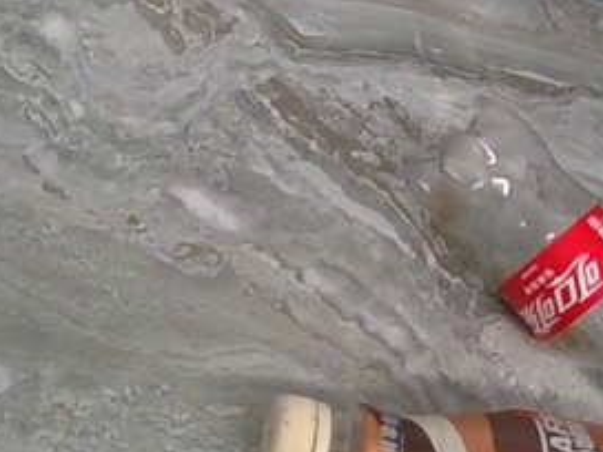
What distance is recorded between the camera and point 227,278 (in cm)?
35.8

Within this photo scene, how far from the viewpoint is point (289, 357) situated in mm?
349

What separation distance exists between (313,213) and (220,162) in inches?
1.89

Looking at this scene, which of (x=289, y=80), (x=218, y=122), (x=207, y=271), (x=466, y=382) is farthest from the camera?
(x=289, y=80)

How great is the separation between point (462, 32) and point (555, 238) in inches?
7.98

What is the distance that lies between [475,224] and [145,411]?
0.633ft

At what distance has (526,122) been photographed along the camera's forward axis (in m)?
0.503

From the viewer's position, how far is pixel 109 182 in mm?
360

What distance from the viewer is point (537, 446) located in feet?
0.994

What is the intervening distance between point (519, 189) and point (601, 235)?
57 mm

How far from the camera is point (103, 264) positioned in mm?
337

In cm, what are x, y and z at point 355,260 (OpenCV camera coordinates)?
(2.4, 1.5, 39.1)

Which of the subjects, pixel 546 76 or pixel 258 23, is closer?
pixel 258 23

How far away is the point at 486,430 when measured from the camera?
30.6 cm

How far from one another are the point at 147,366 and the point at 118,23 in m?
0.178

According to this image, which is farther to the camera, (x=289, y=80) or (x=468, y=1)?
(x=468, y=1)

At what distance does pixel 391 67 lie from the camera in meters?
0.483

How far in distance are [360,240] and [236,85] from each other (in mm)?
99

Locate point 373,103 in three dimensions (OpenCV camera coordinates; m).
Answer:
(0.038, -0.066, 0.458)

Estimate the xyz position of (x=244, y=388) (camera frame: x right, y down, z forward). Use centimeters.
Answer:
(-2.1, 6.0, 33.3)

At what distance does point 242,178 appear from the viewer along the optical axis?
391 millimetres

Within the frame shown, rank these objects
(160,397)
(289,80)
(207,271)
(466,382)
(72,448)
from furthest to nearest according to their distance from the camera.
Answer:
(289,80) → (466,382) → (207,271) → (160,397) → (72,448)

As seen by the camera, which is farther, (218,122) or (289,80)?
(289,80)
